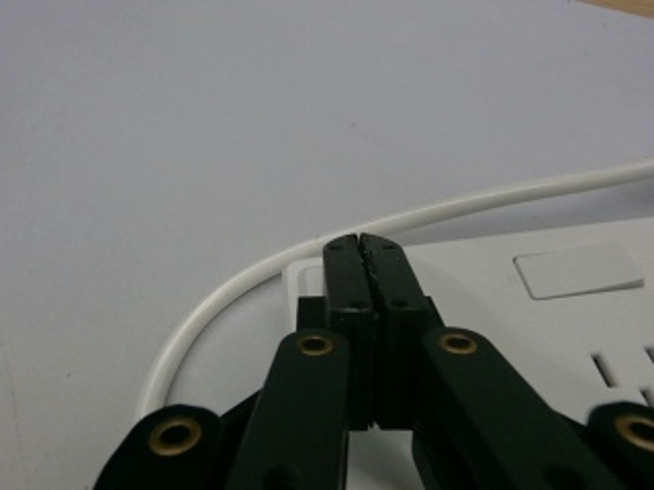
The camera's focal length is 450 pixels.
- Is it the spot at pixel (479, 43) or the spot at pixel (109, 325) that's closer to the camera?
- the spot at pixel (109, 325)
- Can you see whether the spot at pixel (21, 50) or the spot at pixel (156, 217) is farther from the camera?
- the spot at pixel (21, 50)
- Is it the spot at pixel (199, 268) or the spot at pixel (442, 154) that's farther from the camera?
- the spot at pixel (442, 154)
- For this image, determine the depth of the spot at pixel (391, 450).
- ~8.8 cm
